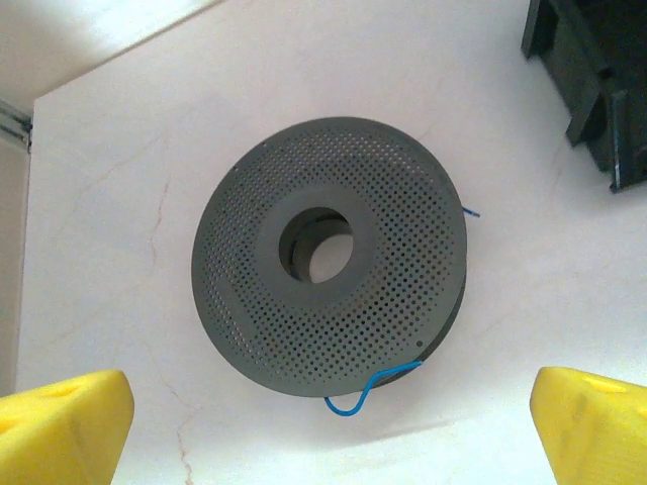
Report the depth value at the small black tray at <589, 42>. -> 24.3 cm
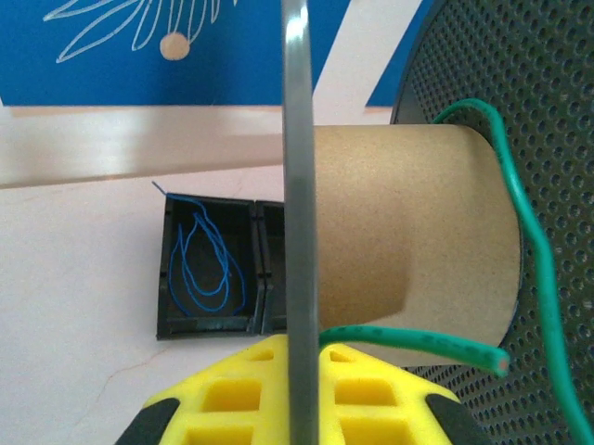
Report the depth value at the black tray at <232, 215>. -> 52.5 cm
